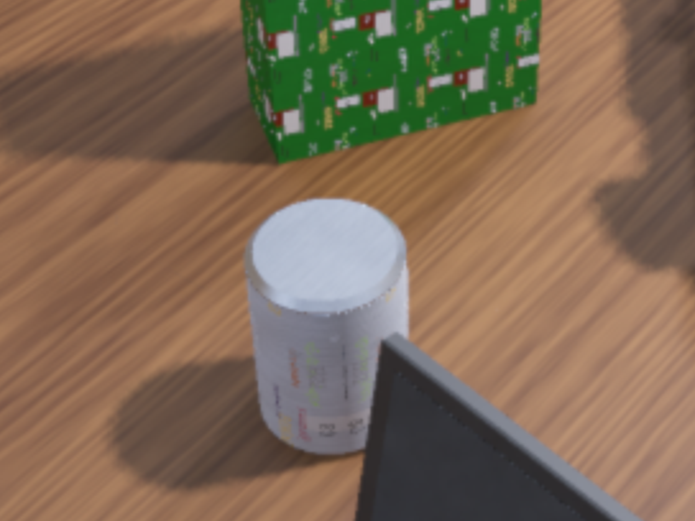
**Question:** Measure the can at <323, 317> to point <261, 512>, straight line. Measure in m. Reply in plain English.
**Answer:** ~0.112 m

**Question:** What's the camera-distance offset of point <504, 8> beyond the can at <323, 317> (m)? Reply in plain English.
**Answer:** By about 0.194 m.

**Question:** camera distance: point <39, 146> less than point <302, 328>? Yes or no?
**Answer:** no

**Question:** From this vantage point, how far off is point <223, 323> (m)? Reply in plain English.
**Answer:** Around 0.911 m.

